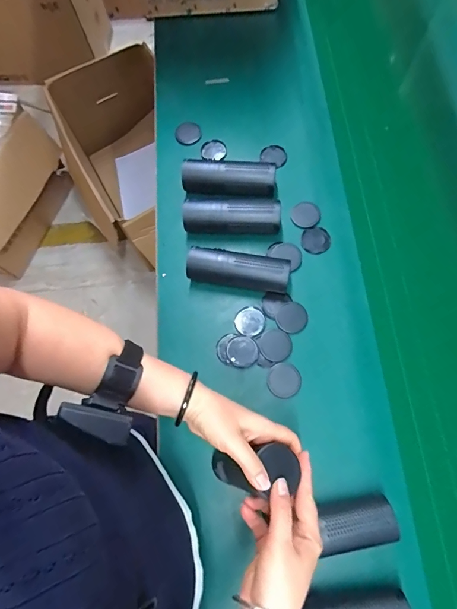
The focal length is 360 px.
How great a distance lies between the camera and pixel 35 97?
1774 millimetres

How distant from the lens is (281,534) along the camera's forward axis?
0.329 m

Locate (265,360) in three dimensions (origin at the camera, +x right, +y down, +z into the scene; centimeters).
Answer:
(5.7, 8.7, 56.1)

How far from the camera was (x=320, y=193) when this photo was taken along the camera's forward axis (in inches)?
25.93

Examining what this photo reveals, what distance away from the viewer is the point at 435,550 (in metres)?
0.467

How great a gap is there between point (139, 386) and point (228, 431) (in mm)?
99

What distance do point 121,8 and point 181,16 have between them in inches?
5.26

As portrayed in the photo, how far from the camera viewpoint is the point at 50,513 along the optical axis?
0.178m

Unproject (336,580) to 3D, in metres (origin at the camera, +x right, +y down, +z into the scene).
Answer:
(0.150, 0.384, 0.500)

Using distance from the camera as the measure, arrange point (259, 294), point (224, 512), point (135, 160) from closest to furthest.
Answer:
point (224, 512)
point (259, 294)
point (135, 160)

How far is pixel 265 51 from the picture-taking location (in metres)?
0.784

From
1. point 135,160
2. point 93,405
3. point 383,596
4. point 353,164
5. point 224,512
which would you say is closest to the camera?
point 93,405

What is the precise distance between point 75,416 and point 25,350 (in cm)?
7.7

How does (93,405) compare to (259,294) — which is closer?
(93,405)

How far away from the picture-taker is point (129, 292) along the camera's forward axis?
4.687ft

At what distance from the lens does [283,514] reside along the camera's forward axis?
33.6 cm

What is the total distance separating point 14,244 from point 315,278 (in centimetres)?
123.8

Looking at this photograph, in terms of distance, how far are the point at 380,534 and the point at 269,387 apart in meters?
0.227

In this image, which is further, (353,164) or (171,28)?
(171,28)

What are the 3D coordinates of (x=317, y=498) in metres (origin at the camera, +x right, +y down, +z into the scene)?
(0.124, 0.269, 0.497)

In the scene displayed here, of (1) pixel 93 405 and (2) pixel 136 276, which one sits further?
(2) pixel 136 276

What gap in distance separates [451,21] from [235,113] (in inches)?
43.38

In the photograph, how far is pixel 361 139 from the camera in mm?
704
